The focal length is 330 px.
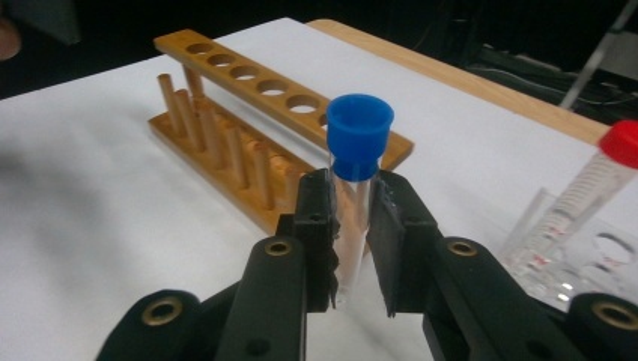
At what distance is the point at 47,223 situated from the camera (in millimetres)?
245

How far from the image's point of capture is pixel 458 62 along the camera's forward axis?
153.6 centimetres

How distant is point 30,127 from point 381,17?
4.653ft

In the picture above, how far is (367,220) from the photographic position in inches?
3.49

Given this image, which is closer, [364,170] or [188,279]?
[364,170]

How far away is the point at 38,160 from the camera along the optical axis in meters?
0.29

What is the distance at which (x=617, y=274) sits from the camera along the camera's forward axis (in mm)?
151

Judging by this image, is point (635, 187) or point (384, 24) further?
point (384, 24)

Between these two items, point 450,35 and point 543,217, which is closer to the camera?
point 543,217

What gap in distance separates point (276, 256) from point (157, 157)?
0.28 m

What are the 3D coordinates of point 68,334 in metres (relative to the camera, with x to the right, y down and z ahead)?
(-0.146, 0.090, 0.189)

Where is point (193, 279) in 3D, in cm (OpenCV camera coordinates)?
(-8.3, 6.6, 21.7)

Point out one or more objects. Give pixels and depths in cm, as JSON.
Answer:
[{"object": "wooden rack", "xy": [249, 97], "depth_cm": 22.5}, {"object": "blue cap", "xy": [360, 148], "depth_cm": 6.5}]

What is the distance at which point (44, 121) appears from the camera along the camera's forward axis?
0.34m

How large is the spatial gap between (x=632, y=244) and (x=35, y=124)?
48.6 centimetres

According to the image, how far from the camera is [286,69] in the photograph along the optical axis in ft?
1.42

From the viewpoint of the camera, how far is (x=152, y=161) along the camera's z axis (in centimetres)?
29.8

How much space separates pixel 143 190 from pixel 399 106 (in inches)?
10.94
